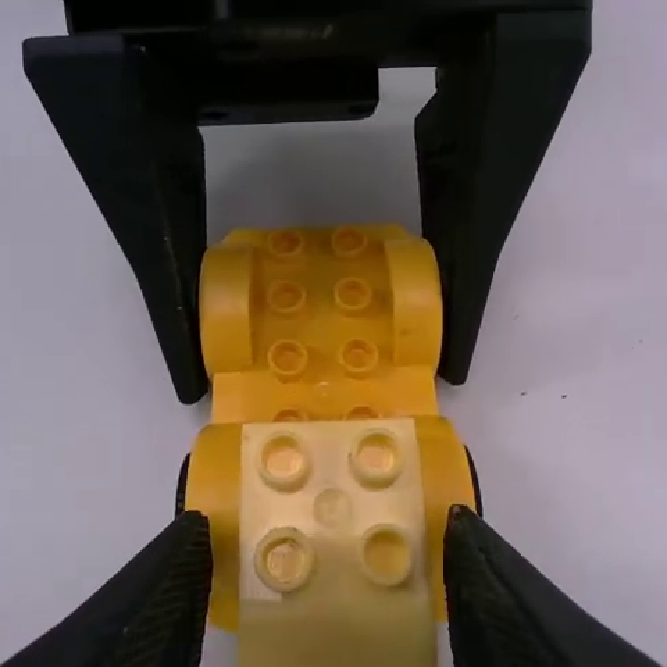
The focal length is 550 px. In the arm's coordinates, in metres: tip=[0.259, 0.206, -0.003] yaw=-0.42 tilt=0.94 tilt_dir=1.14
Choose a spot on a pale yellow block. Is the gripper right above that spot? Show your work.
Pale yellow block: at (334, 509)
Spot straight below the gripper: (326, 539)
Error right in the picture ≈ 0.001 m
Error up in the picture ≈ 0.005 m
Picture right, in the arm's axes = (cos(yaw), sin(yaw)) = (cos(-0.42), sin(-0.42)) = (0.913, -0.408)
Picture up, in the arm's axes = (-sin(yaw), cos(yaw)) = (0.408, 0.913)
Move = error right * picture right + error up * picture up = 0.001 * (0.913, -0.408) + 0.005 * (0.408, 0.913) = (0.003, 0.004) m
Goal = tip + move = (0.259, 0.206) + (0.003, 0.004) = (0.262, 0.210) m
Length of the move = sqrt(0.003^2 + 0.004^2) = 0.005 m
Lined up (within 0.02 m)? 0.005 < 0.02, so yes
